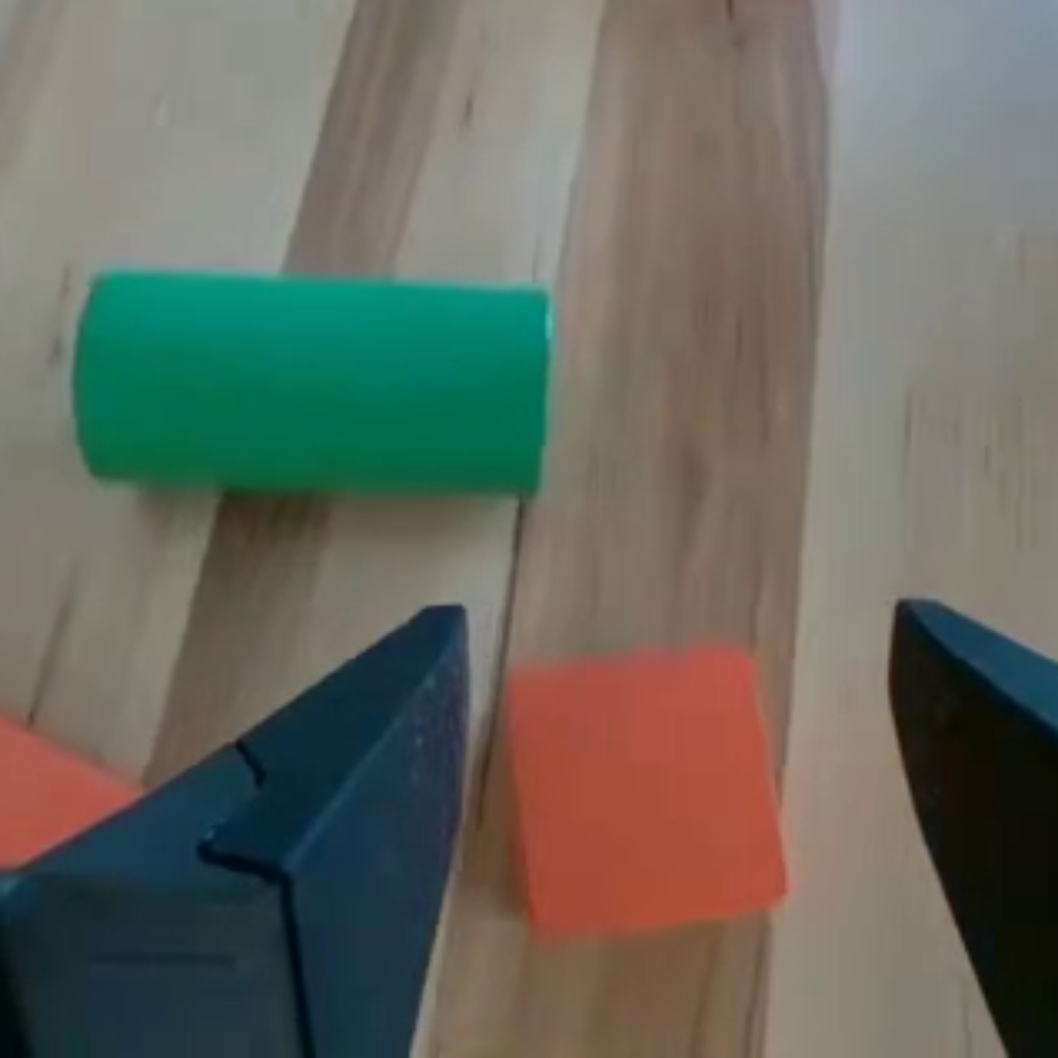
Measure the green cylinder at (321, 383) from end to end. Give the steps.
True span ≈ 6.2 cm
Edges: (74, 376), (549, 391)
Span in pixels = √((549 − 74)² + (391 − 376)²) = 475 px
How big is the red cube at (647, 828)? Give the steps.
True span ≈ 3.2 cm
Edges: (629, 654), (658, 928)
Span in pixels = √((658 − 629)² + (928 − 654)²) = 276 px
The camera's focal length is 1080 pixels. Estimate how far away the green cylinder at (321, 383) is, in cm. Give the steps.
Distance = focal length × true span / span in pixels = 1080 × 6.2 / 475 = 14.1 cm
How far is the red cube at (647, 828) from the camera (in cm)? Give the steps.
Distance = focal length × true span / span in pixels = 1080 × 3.2 / 276 = 12.5 cm
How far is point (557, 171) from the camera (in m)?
0.19
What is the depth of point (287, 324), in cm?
14.5
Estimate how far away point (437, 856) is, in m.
0.09
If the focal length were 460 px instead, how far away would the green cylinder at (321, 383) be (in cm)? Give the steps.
Distance = focal length × true span / span in pixels = 460 × 6.2 / 475 = 6.0 cm
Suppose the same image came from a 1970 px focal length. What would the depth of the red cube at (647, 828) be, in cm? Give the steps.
Distance = focal length × true span / span in pixels = 1970 × 3.2 / 276 = 22.8 cm
